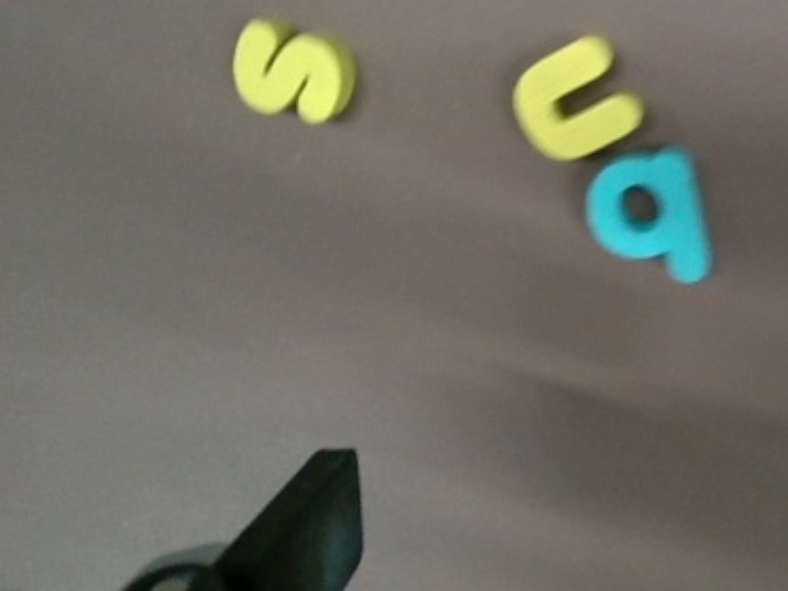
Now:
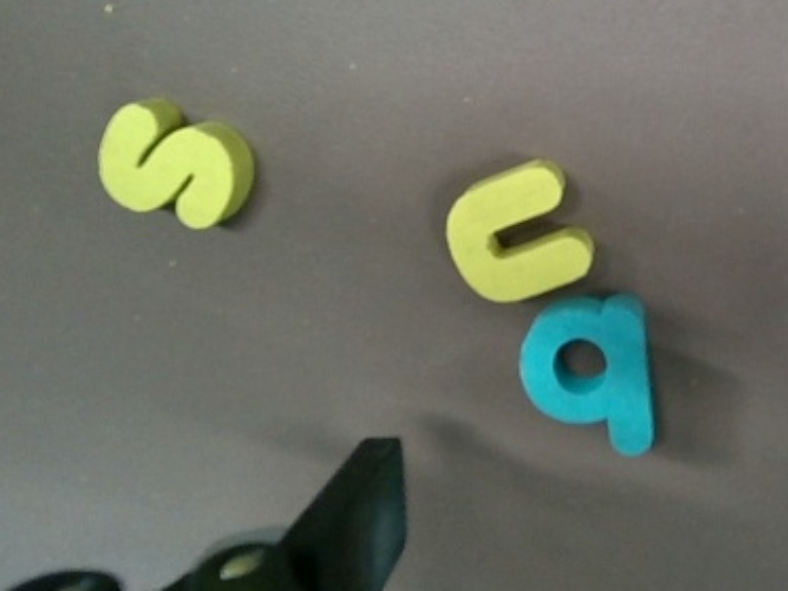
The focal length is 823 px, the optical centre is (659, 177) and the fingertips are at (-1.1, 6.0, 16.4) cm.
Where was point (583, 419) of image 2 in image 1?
[645, 254]
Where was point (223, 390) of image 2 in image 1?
[351, 259]
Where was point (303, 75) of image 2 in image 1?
out of view
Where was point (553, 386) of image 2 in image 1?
[618, 228]
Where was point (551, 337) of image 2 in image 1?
[612, 186]
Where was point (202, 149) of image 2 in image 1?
[312, 55]
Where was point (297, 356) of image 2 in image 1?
[406, 224]
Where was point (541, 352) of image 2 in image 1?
[604, 200]
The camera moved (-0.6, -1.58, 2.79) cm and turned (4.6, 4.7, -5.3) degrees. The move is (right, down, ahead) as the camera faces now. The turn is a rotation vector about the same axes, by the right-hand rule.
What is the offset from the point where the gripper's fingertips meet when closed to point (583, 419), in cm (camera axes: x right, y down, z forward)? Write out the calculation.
Same point in image 1: (645, 254)
Lens distortion: small
Corrected for the turn = (645, 254) rotated by (-4.6, -4.7, 5.3) degrees = (566, 317)
Parallax in y = 317 - 419 = -102 px
Pixels from centre = 317 - 177 = 140 px
Depth = (focal length * move down - pixels from centre * move ahead) / parallax = (823 * (-1.58) - 140 * 2.79) / (-102) = (-1300.34 - 390.6) / (-102) = -1690.94 / (-102) = 16.6 cm
Right of the camera = (x - centre x) * depth / focal length = (583 - 659) * 16.6 / 823 = -1.5 cm
Down from the camera = (y - centre y) * depth / focal length = (419 - 177) * 16.6 / 823 = 4.9 cm
From the fingertips = (right, down, depth) - fingertips = (-1.5, 4.9, 16.6) - (-1.1, 6.0, 16.4) = (-0.4, -1.1, 0.2) cm
Would the fingertips close on that exact spot? maybe
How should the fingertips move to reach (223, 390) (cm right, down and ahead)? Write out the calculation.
Same point in image 1: (351, 259)
Lens distortion: small
Corrected for the turn = (351, 259) rotated by (-4.6, -4.7, 5.3) degrees = (258, 297)
Parallax in y = 297 - 390 = -93 px
Pixels from centre = 297 - 177 = 120 px
Depth = (focal length * move down - pixels from centre * move ahead) / parallax = (823 * (-1.58) - 120 * 2.79) / (-93) = (-1300.34 - 334.8) / (-93) = -1635.14 / (-93) = 17.6 cm
Right of the camera = (x - centre x) * depth / focal length = (223 - 659) * 17.6 / 823 = -9.3 cm
Down from the camera = (y - centre y) * depth / focal length = (390 - 177) * 17.6 / 823 = 4.6 cm
From the fingertips = (right, down, depth) - fingertips = (-9.3, 4.6, 17.6) - (-1.1, 6.0, 16.4) = (-8.2, -1.4, 1.2) cm
Would the fingertips close on that exact spot? no
